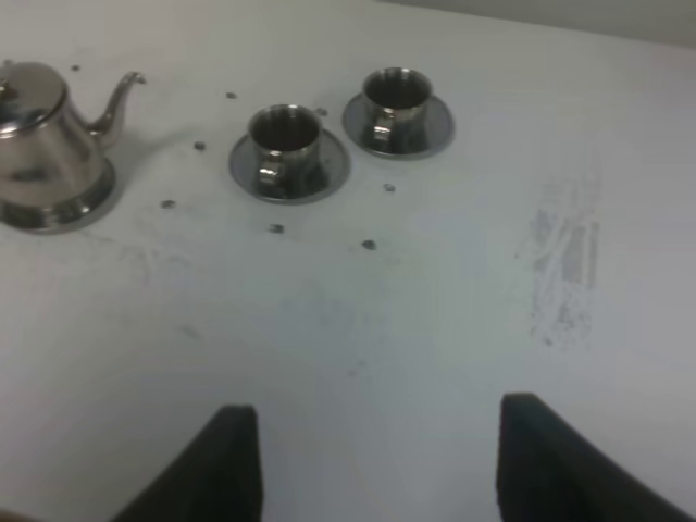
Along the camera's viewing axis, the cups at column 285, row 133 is 52 centimetres out.
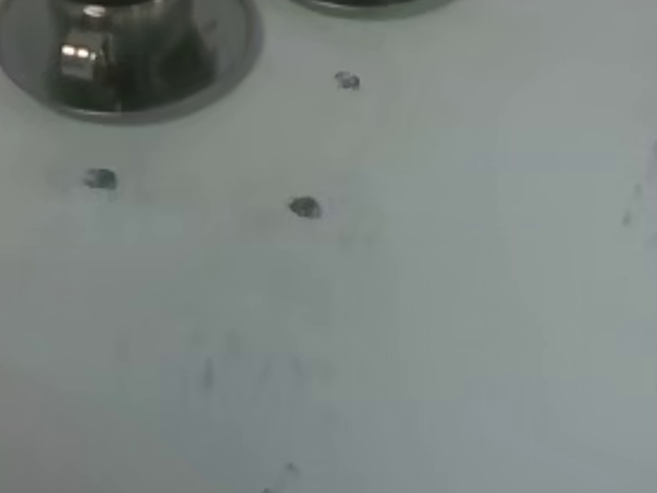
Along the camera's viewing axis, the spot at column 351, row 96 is 51 centimetres out.
